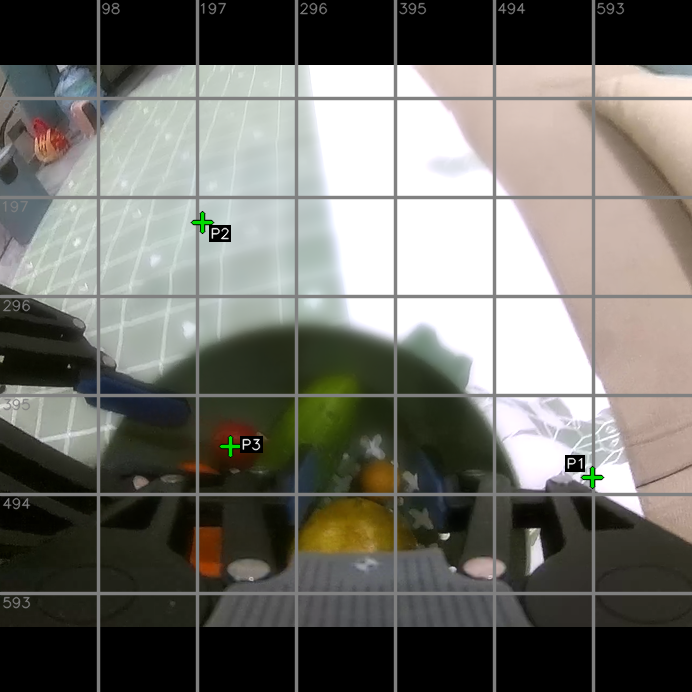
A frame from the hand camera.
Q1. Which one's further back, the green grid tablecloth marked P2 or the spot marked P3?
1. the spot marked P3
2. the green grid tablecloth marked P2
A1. 2

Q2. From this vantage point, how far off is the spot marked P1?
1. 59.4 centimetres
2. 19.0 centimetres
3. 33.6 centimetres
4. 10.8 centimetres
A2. 2

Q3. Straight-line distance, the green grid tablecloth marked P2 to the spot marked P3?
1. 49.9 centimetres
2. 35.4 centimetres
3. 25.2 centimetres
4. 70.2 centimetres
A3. 3

